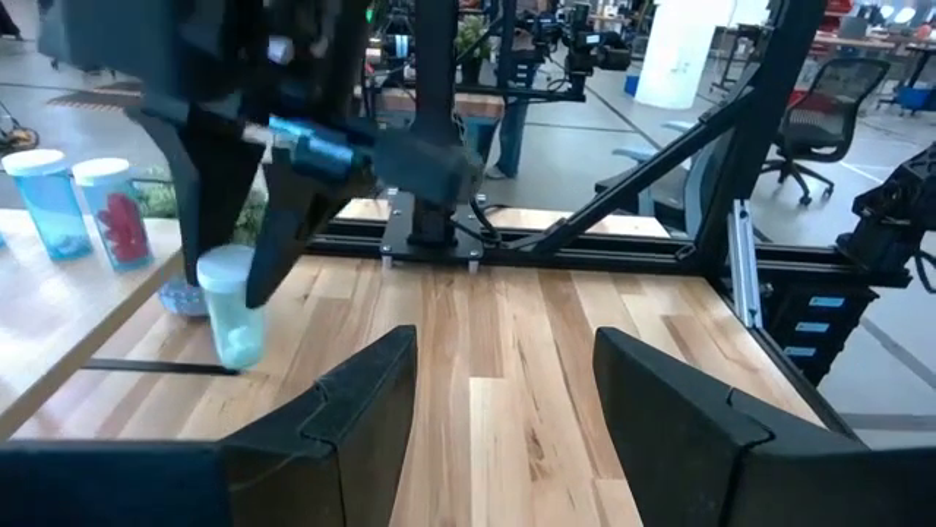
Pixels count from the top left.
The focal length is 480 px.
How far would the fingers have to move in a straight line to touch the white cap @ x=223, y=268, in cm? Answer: 16.4cm.
